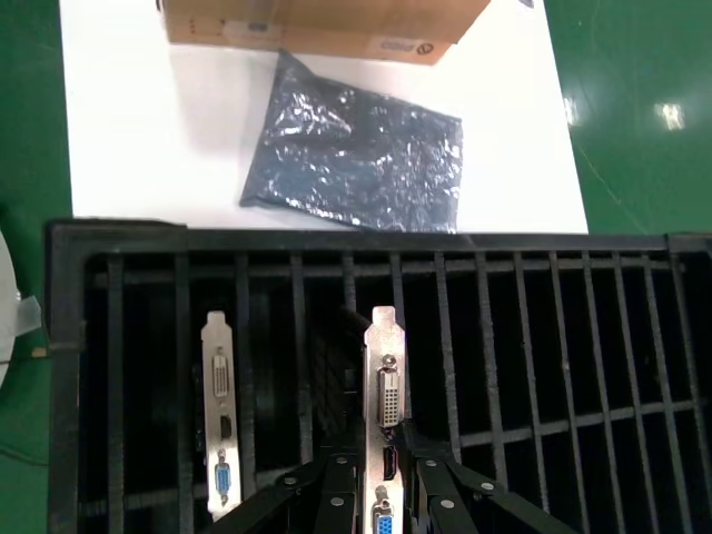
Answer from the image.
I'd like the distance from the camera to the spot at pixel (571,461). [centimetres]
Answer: ~37.2 cm
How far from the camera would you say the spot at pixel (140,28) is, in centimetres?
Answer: ~42.3 cm
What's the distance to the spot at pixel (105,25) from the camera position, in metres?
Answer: ~0.412 m
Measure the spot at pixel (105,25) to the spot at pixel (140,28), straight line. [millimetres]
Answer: ~31 mm
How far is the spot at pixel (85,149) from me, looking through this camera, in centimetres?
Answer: ~39.3 cm
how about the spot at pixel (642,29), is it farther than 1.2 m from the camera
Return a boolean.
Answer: true
